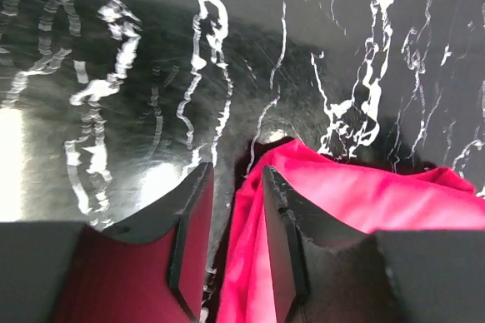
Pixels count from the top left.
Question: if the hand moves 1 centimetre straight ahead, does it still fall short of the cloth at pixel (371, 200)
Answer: Yes.

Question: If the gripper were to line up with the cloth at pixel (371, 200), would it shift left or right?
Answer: Right.

